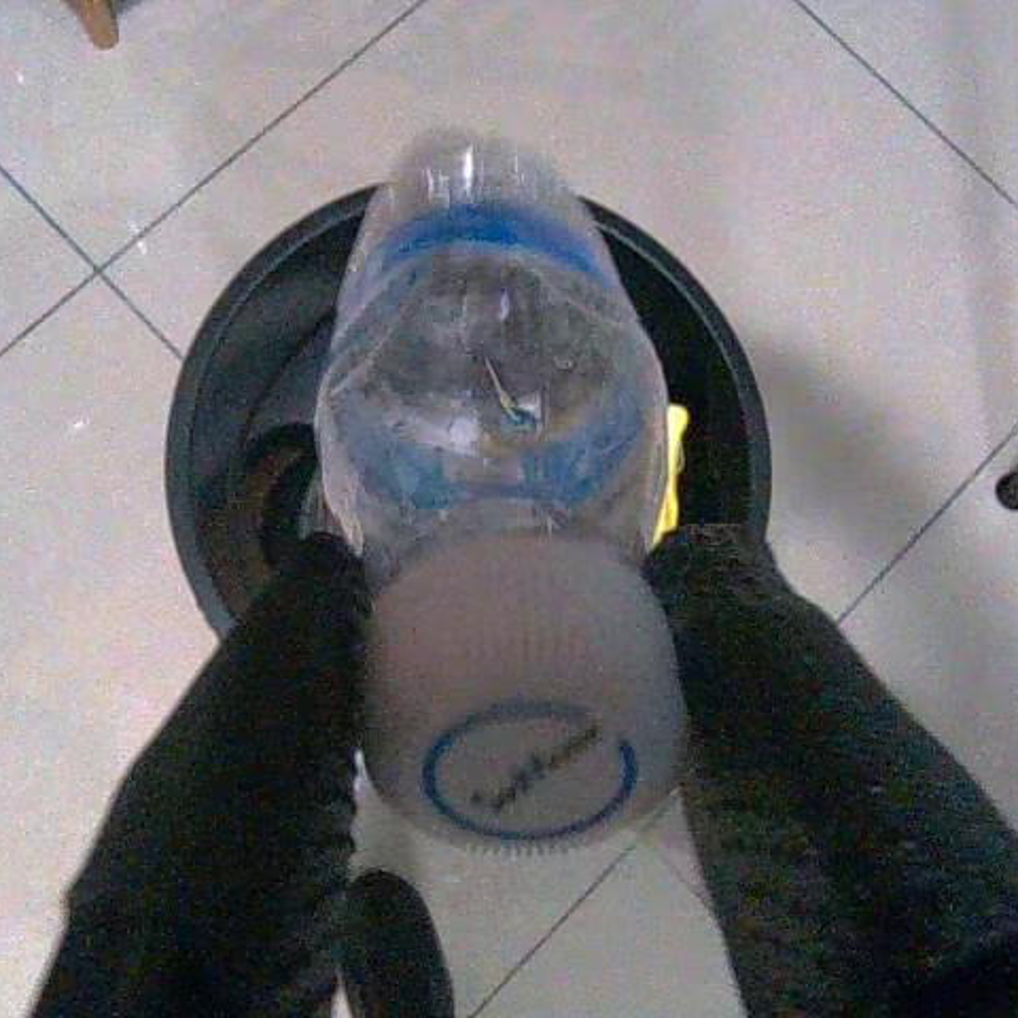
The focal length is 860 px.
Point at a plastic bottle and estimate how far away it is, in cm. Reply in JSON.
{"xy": [490, 408], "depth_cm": 10.2}
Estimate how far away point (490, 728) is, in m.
0.07
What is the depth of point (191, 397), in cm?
34.2
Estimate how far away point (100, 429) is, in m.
0.60
